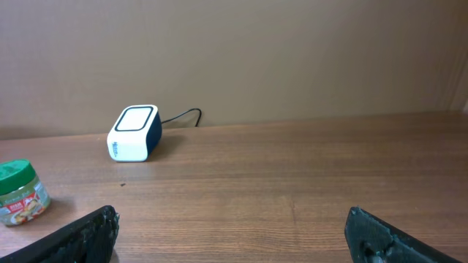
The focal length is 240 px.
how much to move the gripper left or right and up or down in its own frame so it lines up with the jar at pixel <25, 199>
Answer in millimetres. Move 315 mm to the left and 172 mm down.
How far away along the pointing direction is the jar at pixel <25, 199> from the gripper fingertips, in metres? 0.207 m.
